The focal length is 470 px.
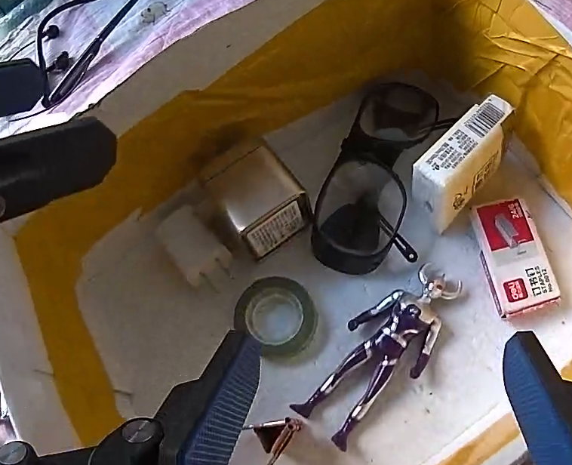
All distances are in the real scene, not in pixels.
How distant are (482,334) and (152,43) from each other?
0.365 meters

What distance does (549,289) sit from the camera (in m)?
0.235

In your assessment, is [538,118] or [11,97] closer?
[11,97]

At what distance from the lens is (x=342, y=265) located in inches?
10.72

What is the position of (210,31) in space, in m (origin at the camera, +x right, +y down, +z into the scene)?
(-0.042, -0.101, 0.222)

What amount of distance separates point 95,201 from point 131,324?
0.270 ft

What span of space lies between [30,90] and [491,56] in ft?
0.811

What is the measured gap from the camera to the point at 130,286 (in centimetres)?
29.9

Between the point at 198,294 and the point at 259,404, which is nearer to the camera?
the point at 259,404

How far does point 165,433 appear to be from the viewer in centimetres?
8.2

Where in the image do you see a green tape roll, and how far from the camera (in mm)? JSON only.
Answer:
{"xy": [277, 318], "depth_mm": 270}

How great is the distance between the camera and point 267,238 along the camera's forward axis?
0.892ft

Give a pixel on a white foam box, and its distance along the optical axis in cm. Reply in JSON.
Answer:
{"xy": [26, 295], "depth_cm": 21.7}

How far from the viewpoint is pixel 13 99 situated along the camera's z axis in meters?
0.137

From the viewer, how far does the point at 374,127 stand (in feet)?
0.971

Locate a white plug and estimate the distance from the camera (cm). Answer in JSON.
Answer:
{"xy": [189, 246], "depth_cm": 28.2}

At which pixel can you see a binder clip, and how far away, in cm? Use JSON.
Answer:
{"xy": [275, 438], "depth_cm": 21.8}

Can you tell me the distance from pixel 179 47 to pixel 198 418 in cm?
18.9

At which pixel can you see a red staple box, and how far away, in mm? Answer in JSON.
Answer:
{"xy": [517, 257], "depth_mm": 246}

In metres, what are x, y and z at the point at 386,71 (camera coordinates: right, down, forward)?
(0.069, -0.115, 0.313)

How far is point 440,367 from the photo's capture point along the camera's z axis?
9.65 inches

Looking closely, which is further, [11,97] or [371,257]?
[371,257]

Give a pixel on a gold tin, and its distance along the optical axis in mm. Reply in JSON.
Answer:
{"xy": [256, 201], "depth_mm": 255}
